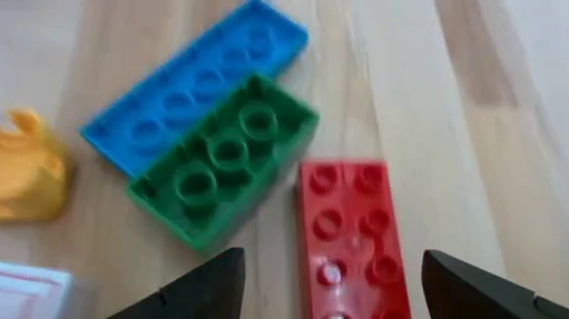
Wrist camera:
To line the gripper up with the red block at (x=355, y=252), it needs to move 7 millimetres right.
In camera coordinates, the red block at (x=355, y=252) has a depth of 117 millimetres.
